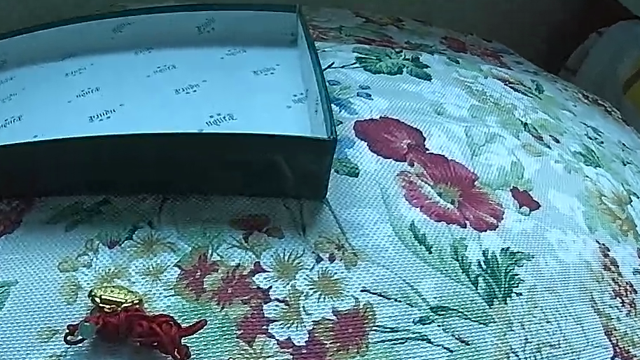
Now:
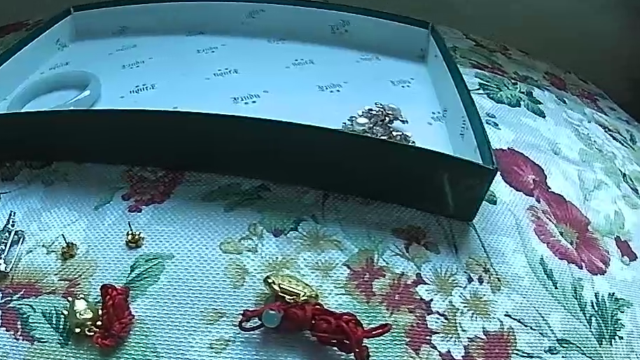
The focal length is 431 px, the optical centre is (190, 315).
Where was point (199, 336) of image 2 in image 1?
[35, 355]
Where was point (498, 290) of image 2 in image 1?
[354, 265]
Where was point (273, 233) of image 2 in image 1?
[108, 245]
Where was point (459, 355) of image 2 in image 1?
[302, 341]
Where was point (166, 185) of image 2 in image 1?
[17, 214]
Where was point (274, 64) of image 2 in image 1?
[136, 76]
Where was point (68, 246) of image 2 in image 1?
out of view
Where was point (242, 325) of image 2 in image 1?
[67, 339]
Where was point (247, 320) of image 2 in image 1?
[71, 334]
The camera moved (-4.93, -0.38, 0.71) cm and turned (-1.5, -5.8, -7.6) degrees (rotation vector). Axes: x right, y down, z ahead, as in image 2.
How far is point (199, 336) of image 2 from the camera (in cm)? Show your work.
Match in image 1: (35, 355)
Lens distortion: too large to triangulate
Estimated depth ≈ 16.0 cm
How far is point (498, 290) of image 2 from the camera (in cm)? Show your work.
Match in image 1: (354, 265)
Lens distortion: too large to triangulate
Estimated depth ≈ 15.6 cm
